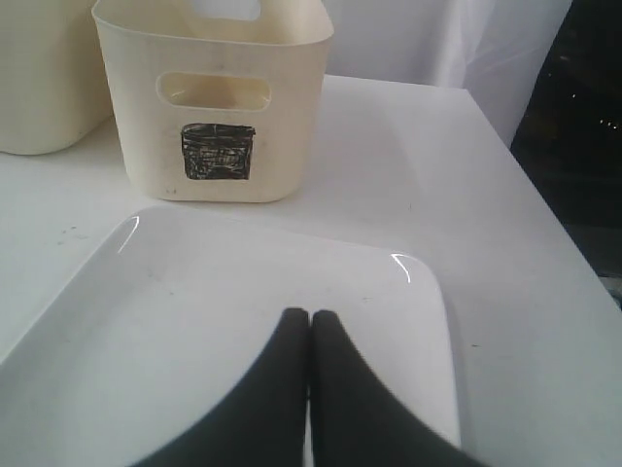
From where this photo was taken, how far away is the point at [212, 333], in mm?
323
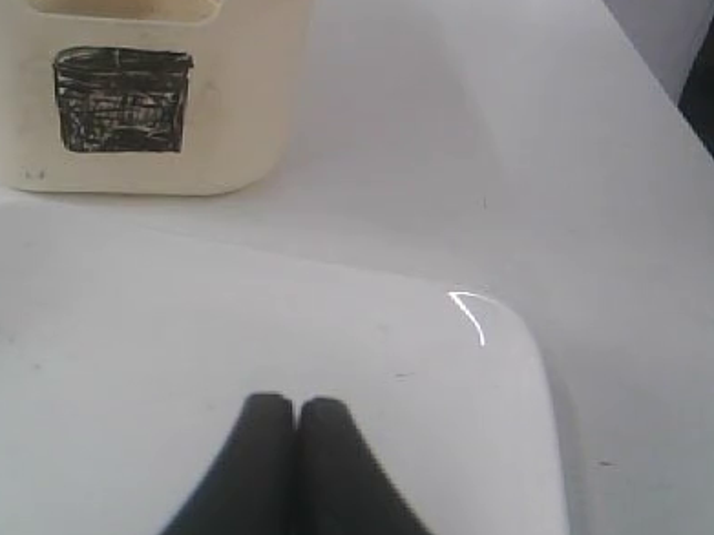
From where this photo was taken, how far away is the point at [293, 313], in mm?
387
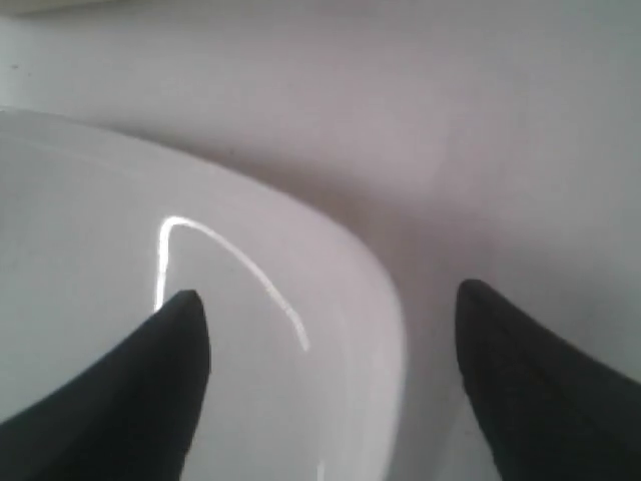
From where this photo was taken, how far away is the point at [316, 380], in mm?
196
